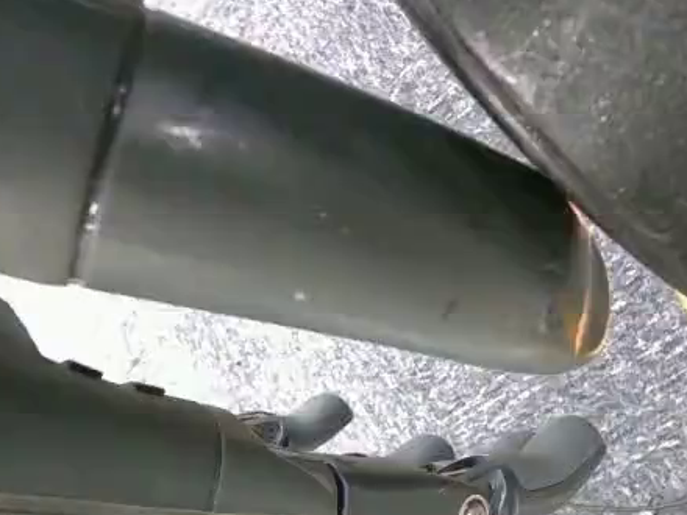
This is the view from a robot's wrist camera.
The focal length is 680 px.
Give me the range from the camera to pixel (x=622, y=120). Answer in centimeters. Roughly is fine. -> I'd say 4 cm.
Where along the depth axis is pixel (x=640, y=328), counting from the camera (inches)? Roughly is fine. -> Approximately 20 in.
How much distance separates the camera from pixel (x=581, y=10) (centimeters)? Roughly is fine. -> 4 cm.
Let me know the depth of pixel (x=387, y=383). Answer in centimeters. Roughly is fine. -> It's about 72 cm away.
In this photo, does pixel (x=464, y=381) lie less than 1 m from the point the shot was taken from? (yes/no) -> yes
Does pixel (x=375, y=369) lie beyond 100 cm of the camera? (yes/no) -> no
